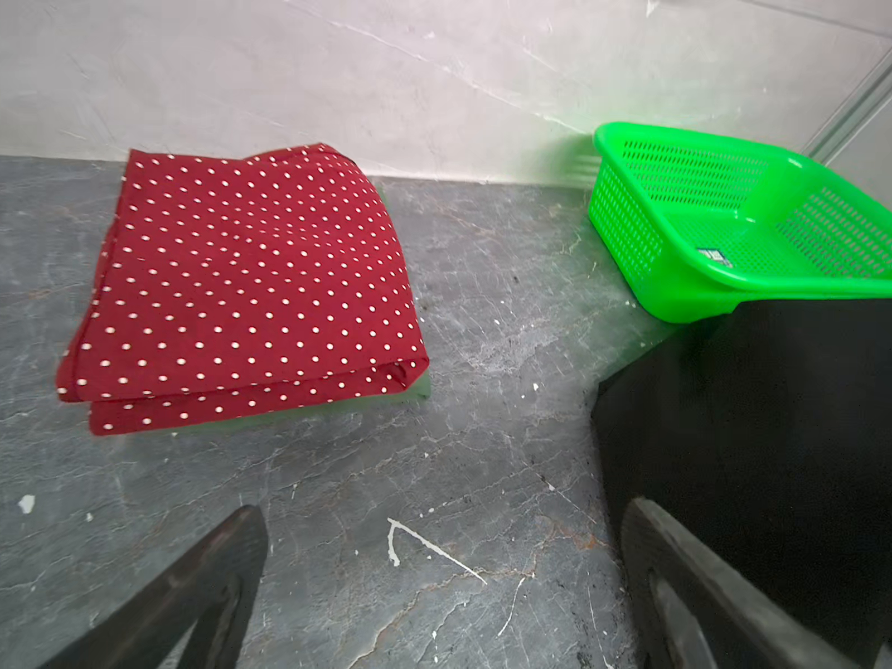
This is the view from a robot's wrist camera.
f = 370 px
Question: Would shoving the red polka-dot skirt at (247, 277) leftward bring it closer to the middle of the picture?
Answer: No

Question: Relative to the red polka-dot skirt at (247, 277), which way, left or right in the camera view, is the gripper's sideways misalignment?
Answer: Right

